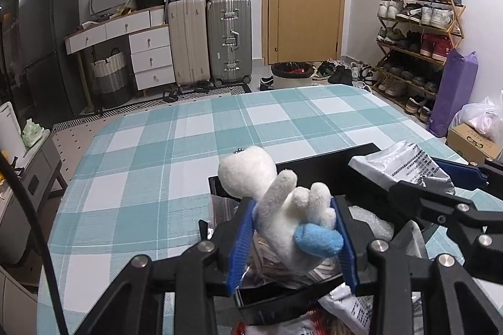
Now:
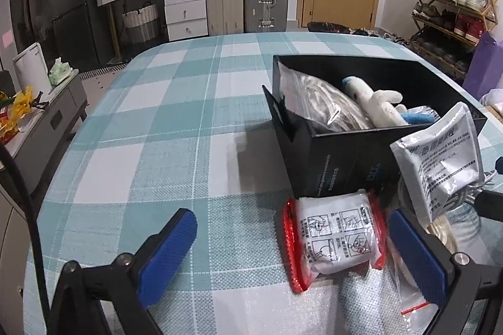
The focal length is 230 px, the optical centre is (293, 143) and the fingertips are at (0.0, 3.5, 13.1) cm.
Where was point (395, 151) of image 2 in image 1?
[324, 304]
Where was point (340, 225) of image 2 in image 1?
out of view
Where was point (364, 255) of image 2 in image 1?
out of view
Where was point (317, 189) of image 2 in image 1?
[261, 320]
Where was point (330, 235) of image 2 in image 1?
out of view
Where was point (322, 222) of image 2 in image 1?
out of view
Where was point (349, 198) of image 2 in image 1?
[291, 325]
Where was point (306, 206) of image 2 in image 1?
[253, 334]
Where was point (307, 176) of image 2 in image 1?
[249, 316]
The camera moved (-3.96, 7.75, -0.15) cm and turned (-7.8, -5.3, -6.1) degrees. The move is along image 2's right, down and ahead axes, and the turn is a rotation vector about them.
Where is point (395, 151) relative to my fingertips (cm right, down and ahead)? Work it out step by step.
Same point in image 1: (324, 304)
Lens distortion: too large to triangulate
Depth by eye ≈ 12.4 cm
Right of the camera ≈ 5.9 cm
Down from the camera ≈ 0.5 cm
Offset = (right, down, depth) − fingertips = (5.9, 0.5, 12.4) − (0.0, 3.5, 13.1) = (5.9, -3.0, -0.7) cm
Between the fingers? no
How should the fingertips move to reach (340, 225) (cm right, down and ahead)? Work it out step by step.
Same point in image 1: out of view, so can't triangulate
Depth by eye ≈ 13.2 cm
Right of the camera ≈ 2.9 cm
Down from the camera ≈ 5.0 cm
Offset = (right, down, depth) − fingertips = (2.9, 5.0, 13.2) − (0.0, 3.5, 13.1) = (2.9, 1.5, 0.1) cm
Between the fingers? maybe
